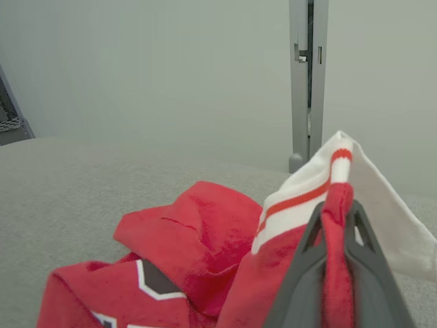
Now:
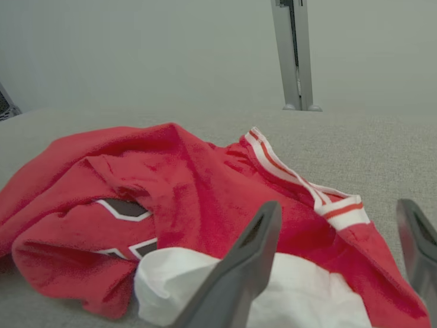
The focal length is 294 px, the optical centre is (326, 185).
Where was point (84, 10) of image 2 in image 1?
[106, 40]
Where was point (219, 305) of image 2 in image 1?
on the gripper
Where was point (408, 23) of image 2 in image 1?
[425, 92]
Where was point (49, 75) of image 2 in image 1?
[62, 95]
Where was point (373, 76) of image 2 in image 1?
[385, 137]
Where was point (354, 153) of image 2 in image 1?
hidden
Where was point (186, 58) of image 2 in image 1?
[199, 97]
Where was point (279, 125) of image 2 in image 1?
hidden
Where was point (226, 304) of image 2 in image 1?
on the gripper
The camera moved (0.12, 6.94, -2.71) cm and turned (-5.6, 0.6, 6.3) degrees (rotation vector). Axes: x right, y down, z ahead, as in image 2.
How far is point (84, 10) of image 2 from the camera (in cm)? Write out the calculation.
Match in image 1: (106, 40)
Lens distortion: too large to triangulate
Estimated depth ≈ 72.1 cm
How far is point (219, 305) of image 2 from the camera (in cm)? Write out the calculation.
Match in image 1: it moves with the camera, so can't triangulate
Estimated depth ≈ 6.8 cm
